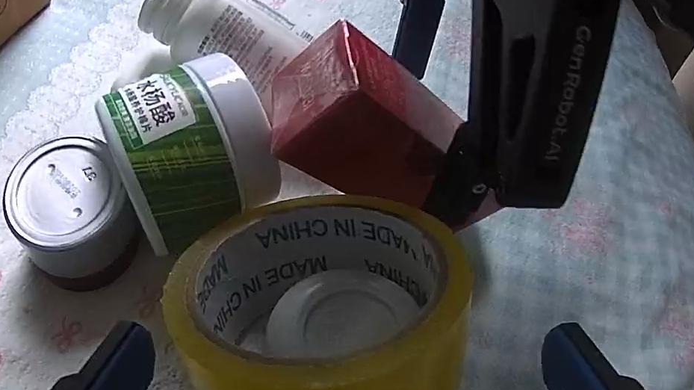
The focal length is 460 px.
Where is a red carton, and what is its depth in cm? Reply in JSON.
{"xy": [355, 120], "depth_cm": 14.5}
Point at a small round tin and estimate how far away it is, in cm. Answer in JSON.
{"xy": [69, 211], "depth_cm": 14.7}
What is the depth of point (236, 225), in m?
0.145
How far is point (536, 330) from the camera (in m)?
0.197
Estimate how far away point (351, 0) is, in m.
0.314
